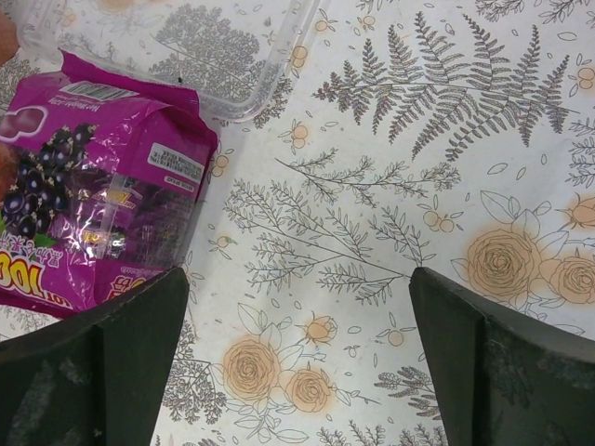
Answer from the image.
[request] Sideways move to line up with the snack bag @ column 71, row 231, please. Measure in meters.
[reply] Close to 0.131 m to the left.
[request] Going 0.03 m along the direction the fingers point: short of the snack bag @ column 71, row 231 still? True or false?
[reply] True.
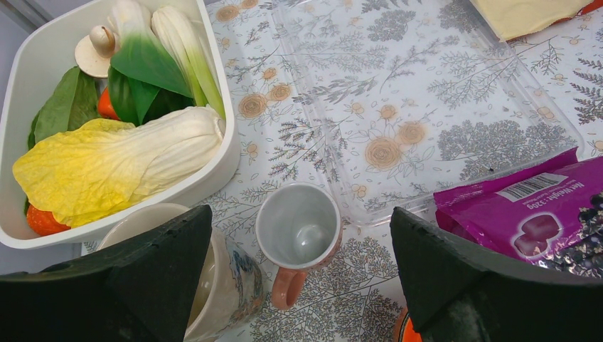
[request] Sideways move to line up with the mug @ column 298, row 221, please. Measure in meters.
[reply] Close to 0.003 m to the left.
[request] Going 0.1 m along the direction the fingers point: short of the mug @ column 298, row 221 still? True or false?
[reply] False.
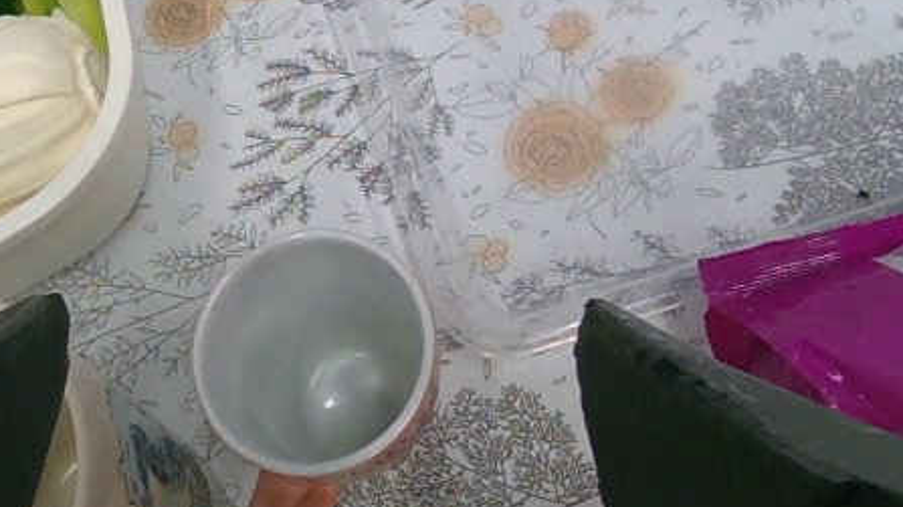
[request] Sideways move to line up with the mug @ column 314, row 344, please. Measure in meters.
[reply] Close to 0.003 m to the left.
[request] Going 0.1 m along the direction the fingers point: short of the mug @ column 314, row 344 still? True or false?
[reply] False.
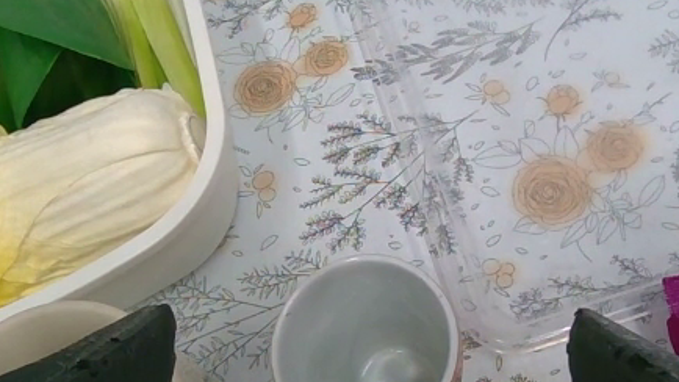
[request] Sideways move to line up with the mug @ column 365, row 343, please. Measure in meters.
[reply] Close to 0.003 m to the left.
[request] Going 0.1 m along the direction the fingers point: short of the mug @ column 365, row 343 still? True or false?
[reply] False.
